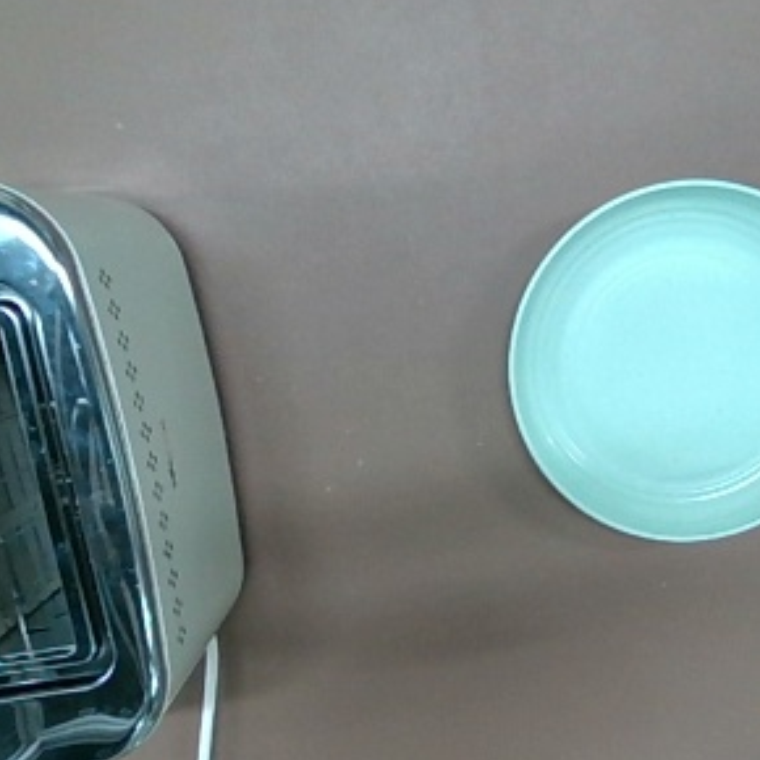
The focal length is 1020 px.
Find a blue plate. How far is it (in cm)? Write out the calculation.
Position in the image: (693, 326)
Edge pixels: (689, 182), (689, 541)
Apparent span = 541 − 182 = 359 px
Real span ≈ 19.9 cm
Depth = focal length × real span ÷ apparent span = 1020 × 19.9 ÷ 359 = 56.5 cm
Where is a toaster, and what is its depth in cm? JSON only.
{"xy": [27, 336], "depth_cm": 39.3}
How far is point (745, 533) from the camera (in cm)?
59.7
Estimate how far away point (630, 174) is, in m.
0.558
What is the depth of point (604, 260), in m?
0.559
